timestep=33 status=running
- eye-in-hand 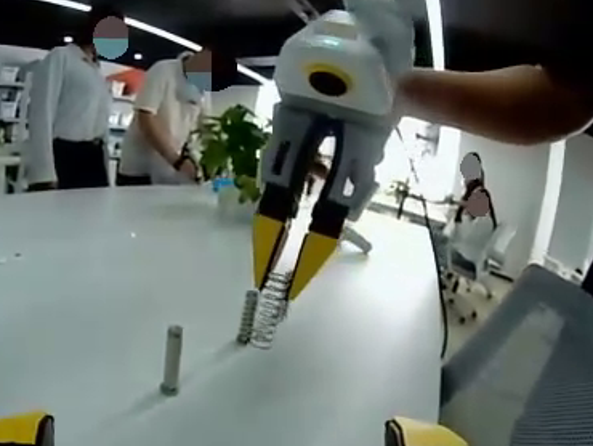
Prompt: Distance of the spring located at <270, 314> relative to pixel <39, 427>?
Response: about 0.161 metres

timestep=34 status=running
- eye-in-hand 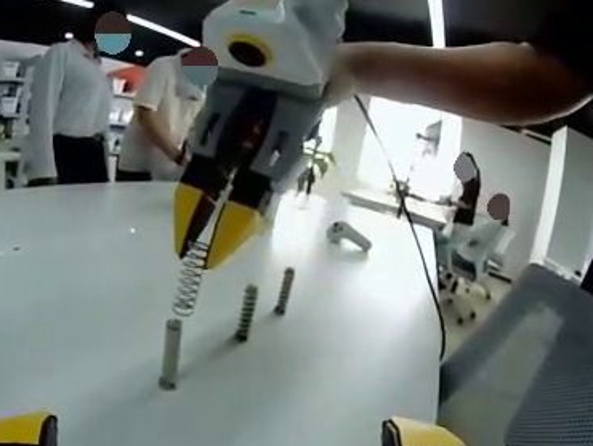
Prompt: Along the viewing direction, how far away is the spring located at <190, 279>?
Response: about 0.209 metres

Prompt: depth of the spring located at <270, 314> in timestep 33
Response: about 0.216 metres

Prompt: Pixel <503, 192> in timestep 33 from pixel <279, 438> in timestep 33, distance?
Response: about 5.317 metres

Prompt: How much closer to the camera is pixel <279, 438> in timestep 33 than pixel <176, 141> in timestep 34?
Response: 1.274 metres

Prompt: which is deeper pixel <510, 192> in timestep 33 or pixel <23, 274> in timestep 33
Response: pixel <510, 192> in timestep 33

